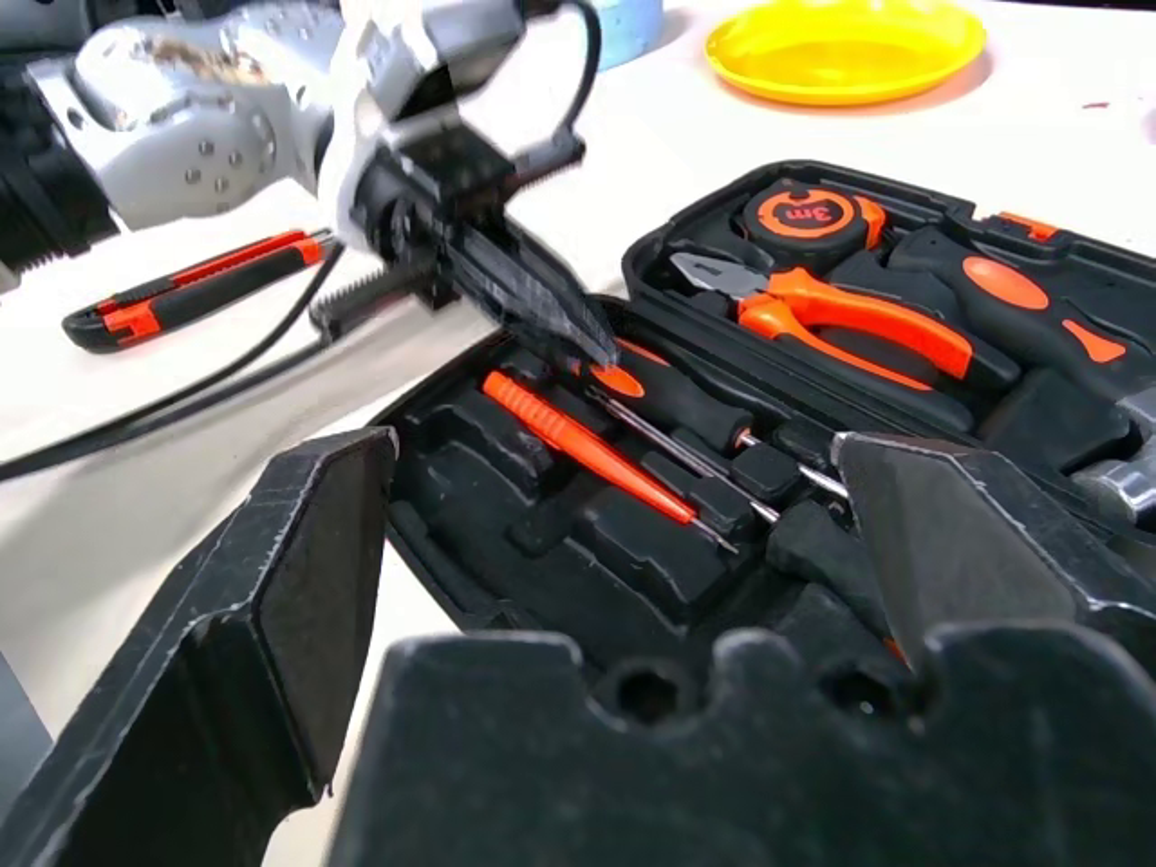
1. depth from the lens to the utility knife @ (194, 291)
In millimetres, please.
374
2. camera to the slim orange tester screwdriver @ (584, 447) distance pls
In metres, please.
0.252
